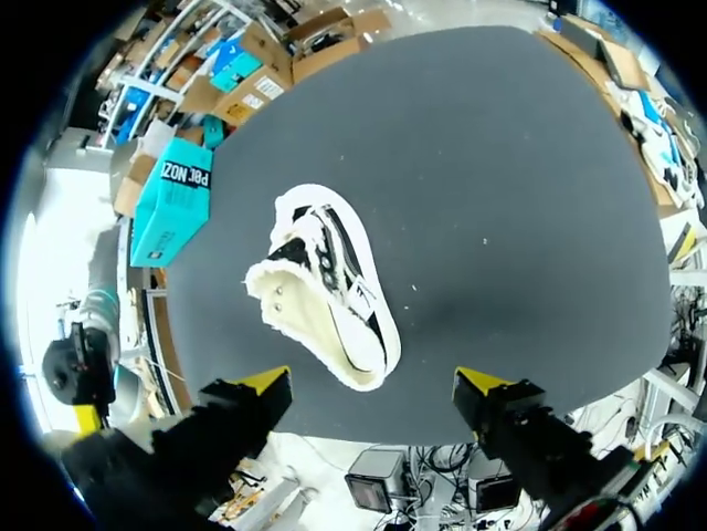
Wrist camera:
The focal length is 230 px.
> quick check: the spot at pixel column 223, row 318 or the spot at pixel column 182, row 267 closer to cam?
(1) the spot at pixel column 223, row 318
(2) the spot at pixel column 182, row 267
1
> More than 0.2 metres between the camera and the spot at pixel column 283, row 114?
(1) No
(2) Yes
2
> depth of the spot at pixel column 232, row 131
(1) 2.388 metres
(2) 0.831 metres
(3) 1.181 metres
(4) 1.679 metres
3
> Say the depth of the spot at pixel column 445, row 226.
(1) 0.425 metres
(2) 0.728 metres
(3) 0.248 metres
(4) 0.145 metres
3
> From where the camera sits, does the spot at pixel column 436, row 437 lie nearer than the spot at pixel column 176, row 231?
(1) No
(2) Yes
2
